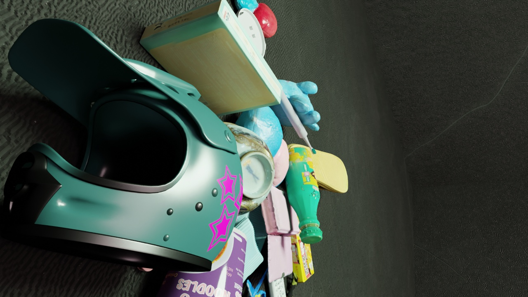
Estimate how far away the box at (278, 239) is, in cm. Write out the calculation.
Edge pixels: (273, 186), (282, 277)
Physical size ≈ 18.7 cm
Apparent size = sqrt((282 - 273)^2 + (277 - 186)^2) = 91 px
Focal length ≈ 380 px
Depth = focal length * physical size / apparent size = 380 * 18.7 / 91 = 78.1 cm
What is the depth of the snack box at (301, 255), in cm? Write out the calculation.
Edge pixels: (298, 233), (299, 282)
Physical size ≈ 12.2 cm
Apparent size = sqrt((299 - 298)^2 + (282 - 233)^2) = 49 px
Depth = focal length * physical size / apparent size = 380 * 12.2 / 49 = 94.6 cm
